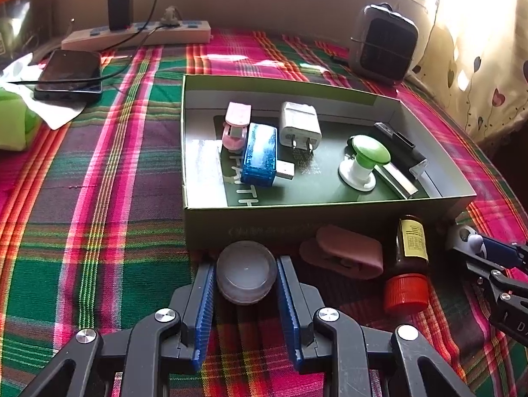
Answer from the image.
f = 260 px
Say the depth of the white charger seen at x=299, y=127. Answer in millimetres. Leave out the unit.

201

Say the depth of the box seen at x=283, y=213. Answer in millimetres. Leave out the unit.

126

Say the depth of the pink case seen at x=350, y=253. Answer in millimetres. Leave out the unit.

129

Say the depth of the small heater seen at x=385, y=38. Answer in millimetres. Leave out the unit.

336

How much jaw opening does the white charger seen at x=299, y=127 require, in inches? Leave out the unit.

1.3

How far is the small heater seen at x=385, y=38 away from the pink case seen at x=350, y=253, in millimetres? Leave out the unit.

401

